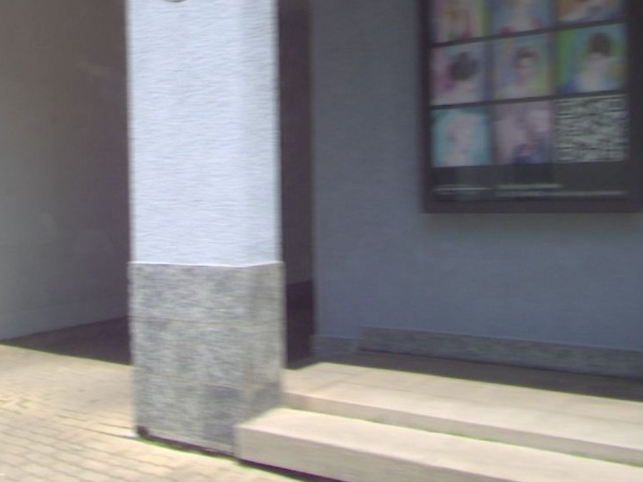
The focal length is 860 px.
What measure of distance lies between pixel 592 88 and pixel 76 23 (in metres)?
5.86

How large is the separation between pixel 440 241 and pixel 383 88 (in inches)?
42.1

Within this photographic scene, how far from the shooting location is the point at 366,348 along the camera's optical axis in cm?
607

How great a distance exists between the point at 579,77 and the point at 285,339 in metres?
2.22

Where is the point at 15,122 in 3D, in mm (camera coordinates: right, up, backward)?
(-3081, 1155, -8276)

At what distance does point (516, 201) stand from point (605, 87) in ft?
2.55

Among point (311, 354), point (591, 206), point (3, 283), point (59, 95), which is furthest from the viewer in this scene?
point (59, 95)

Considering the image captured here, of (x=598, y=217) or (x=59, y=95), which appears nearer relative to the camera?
(x=598, y=217)

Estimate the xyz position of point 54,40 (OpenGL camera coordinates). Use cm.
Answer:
(-281, 204, -871)

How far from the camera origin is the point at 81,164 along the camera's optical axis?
30.1 feet

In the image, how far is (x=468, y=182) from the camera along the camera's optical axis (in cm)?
555

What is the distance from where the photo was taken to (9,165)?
323 inches

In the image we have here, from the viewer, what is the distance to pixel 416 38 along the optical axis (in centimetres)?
586

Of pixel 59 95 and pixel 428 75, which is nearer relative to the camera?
pixel 428 75

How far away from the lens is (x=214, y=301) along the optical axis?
4642mm

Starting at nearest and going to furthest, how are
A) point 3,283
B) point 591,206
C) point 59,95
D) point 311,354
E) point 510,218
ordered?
1. point 591,206
2. point 510,218
3. point 311,354
4. point 3,283
5. point 59,95

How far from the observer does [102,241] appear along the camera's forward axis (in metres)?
9.51

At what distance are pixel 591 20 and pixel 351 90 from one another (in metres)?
1.63

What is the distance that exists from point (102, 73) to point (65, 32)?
0.72 meters

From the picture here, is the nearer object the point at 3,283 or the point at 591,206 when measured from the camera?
the point at 591,206

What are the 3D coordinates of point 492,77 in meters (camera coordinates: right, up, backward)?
(1.02, 0.96, -5.47)

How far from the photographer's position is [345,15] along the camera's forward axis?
6.10 metres

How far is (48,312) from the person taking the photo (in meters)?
8.75
